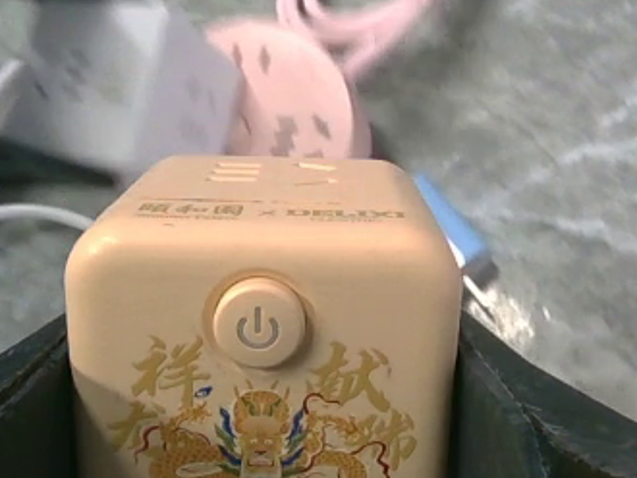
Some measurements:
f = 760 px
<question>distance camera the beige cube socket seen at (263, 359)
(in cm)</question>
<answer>About 10 cm</answer>
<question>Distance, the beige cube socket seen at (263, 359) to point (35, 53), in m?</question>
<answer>About 0.20 m</answer>
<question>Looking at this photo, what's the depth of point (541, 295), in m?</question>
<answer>About 0.30 m</answer>
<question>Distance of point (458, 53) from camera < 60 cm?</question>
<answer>Yes</answer>
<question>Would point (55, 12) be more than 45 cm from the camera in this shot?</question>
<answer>No</answer>
